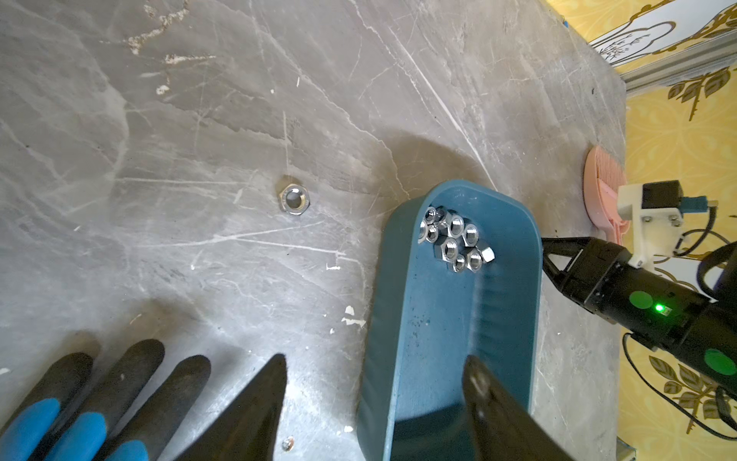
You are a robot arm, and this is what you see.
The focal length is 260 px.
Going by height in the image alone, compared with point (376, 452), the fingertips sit higher.
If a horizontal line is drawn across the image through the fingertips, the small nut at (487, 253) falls above it.
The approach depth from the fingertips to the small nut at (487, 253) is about 176 millimeters.
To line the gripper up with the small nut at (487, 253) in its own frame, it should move 129 millimeters to the right and 67 millimeters down.
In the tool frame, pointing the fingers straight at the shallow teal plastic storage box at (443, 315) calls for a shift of 79 millimeters to the right and 120 millimeters down.
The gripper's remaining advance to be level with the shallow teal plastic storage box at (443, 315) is 143 millimeters.
